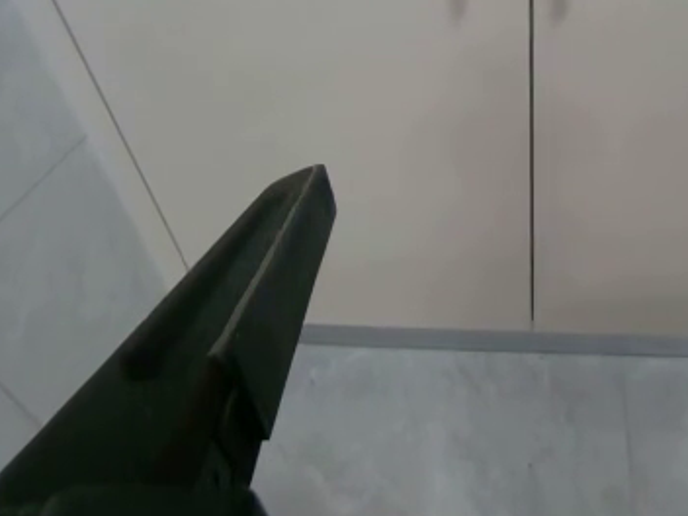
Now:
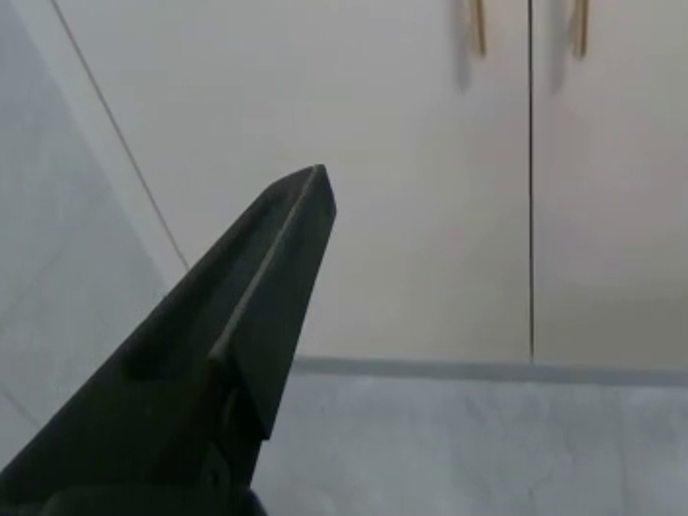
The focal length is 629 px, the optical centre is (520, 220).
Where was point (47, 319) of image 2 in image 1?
[12, 270]
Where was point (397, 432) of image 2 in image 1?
[391, 405]
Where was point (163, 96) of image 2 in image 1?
[136, 31]
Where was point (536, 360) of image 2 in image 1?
[537, 324]
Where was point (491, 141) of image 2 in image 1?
[489, 80]
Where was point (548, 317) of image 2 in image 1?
[549, 279]
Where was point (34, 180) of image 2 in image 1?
out of view
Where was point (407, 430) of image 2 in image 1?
[401, 403]
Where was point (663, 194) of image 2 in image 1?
[673, 140]
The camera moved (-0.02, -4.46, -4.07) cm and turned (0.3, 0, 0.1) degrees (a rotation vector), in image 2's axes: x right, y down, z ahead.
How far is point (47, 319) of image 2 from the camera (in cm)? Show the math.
Same point in image 1: (12, 270)
Lens distortion: too large to triangulate
Depth by eye ≈ 57.1 cm
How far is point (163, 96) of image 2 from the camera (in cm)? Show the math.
Same point in image 1: (136, 31)
Lens distortion: too large to triangulate
Depth by eye ≈ 57.0 cm
